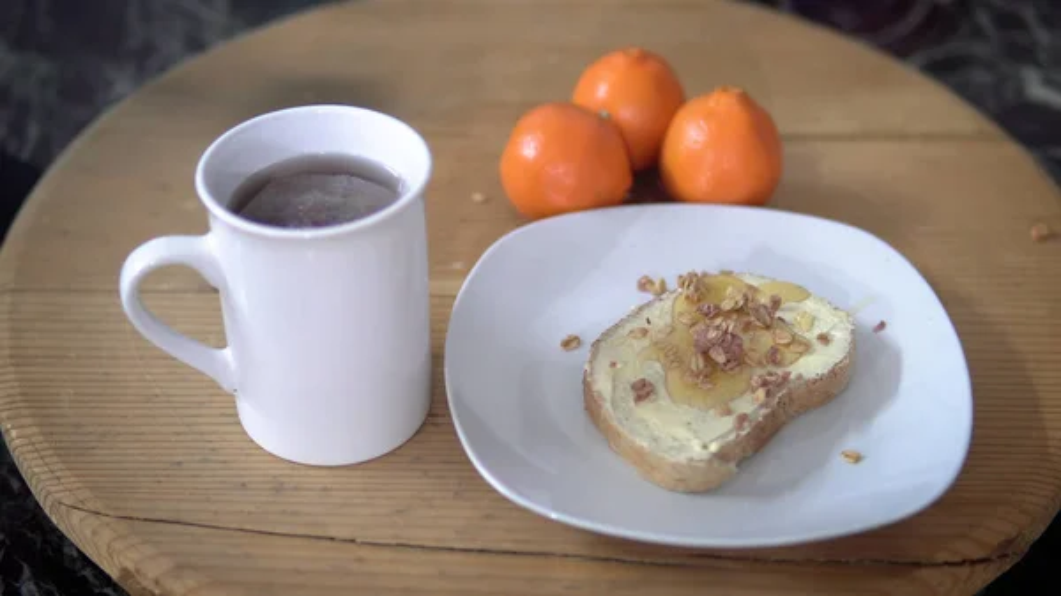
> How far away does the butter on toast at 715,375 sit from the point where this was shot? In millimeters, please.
~620 mm
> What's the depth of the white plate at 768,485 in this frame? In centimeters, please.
~59.9 cm
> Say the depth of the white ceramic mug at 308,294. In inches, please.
~22.2 in
